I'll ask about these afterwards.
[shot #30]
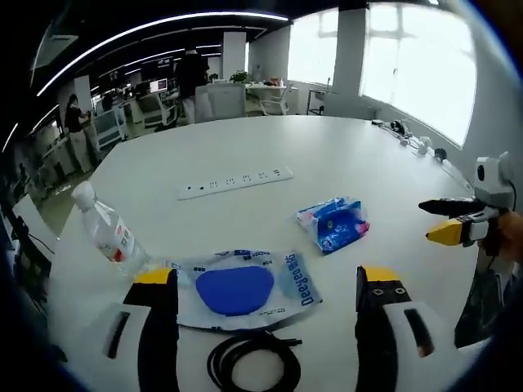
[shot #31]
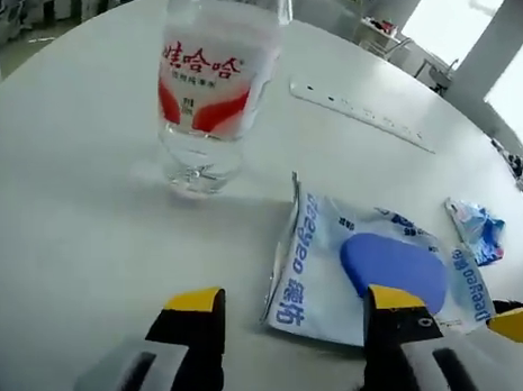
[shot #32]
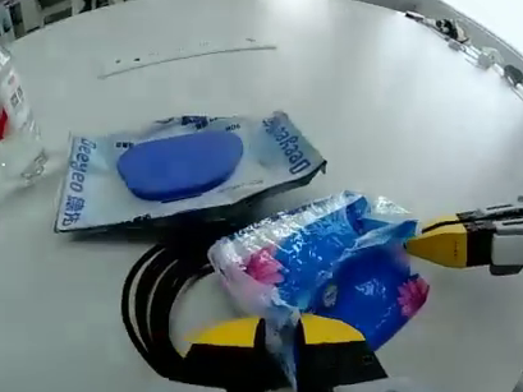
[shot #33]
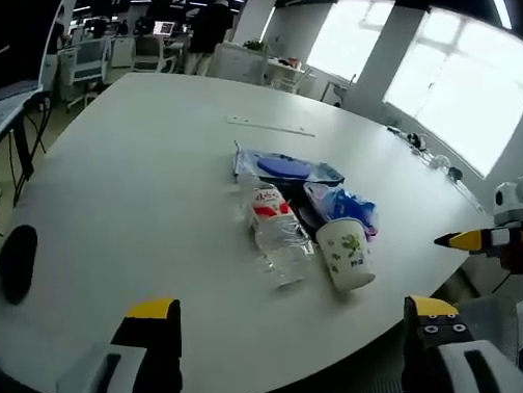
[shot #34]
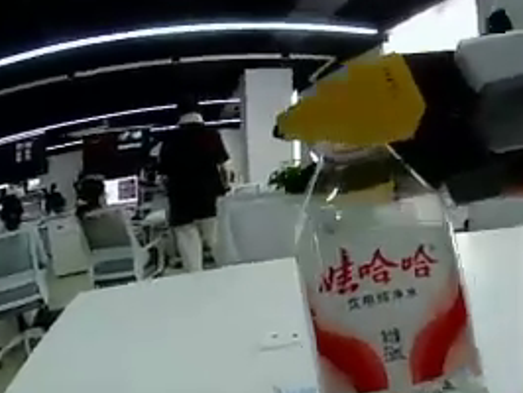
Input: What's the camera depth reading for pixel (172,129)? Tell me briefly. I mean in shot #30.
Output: The camera is separated from pixel (172,129) by 76.0 centimeters.
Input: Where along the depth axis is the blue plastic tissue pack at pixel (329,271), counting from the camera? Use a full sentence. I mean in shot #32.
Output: The blue plastic tissue pack at pixel (329,271) has a depth from the camera of 13.5 centimeters.
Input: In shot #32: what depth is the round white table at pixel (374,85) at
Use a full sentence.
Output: The round white table at pixel (374,85) has a depth from the camera of 37.5 centimeters.
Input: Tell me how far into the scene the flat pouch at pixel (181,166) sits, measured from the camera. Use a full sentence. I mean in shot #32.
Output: Along the camera's viewing axis, the flat pouch at pixel (181,166) is 20.5 centimeters out.
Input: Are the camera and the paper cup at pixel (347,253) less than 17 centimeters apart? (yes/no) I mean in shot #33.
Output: No.
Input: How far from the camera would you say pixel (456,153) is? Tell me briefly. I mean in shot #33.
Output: In camera coordinates, pixel (456,153) has a depth of 168.3 centimeters.
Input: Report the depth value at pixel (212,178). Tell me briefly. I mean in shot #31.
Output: Pixel (212,178) has a depth from the camera of 14.5 centimeters.
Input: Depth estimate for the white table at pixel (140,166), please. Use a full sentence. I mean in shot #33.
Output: The camera sees the white table at pixel (140,166) at a depth of 34.0 centimeters.
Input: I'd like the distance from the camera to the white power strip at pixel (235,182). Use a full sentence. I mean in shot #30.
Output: Measured from the camera, the white power strip at pixel (235,182) is 41.9 centimeters away.
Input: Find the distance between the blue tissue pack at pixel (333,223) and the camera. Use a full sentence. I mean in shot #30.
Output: The camera is separated from the blue tissue pack at pixel (333,223) by 30.9 centimeters.
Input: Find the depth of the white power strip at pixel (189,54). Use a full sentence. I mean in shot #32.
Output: The distance between the camera and the white power strip at pixel (189,54) comes out to 37.0 centimeters.
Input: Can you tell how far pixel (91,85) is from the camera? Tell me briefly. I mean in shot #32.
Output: Along the camera's viewing axis, pixel (91,85) is 30.4 centimeters out.
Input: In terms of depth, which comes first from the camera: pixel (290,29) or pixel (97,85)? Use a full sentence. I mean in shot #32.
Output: Of pixel (290,29) and pixel (97,85), the shallower in depth is pixel (97,85).
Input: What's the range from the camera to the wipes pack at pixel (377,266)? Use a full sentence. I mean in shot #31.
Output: The distance between the lens and the wipes pack at pixel (377,266) is 15.0 centimeters.
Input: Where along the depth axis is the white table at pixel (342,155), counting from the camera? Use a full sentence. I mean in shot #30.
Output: Relative to the camera, the white table at pixel (342,155) sits at a depth of 57.5 centimeters.
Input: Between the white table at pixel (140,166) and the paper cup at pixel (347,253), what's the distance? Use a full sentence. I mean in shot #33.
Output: The real-world distance between the white table at pixel (140,166) and the paper cup at pixel (347,253) is approximately 35.4 centimeters.
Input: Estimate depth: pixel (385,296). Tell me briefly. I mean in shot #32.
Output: The distance between the lens and pixel (385,296) is 15.6 centimeters.
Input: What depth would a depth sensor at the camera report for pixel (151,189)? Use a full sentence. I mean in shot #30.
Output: Seen from the camera, pixel (151,189) lies at a depth of 38.6 centimeters.
